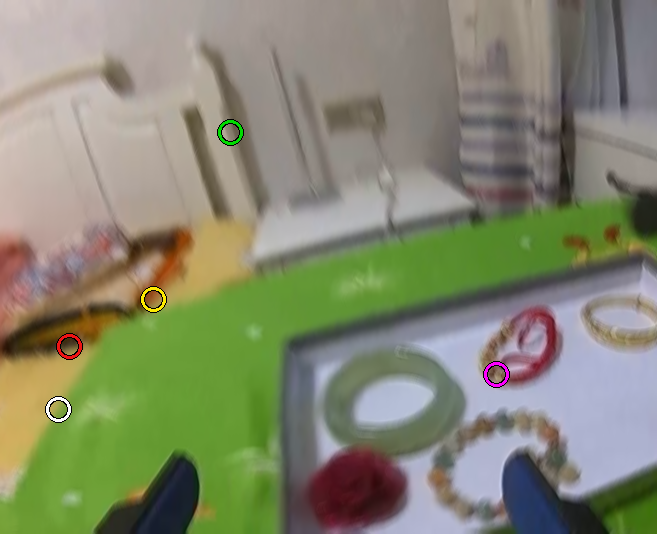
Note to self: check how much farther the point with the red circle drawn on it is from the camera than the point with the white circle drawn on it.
524 mm.
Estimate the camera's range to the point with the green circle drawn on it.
1214 mm.
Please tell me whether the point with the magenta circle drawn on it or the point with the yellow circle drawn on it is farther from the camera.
The point with the yellow circle drawn on it.
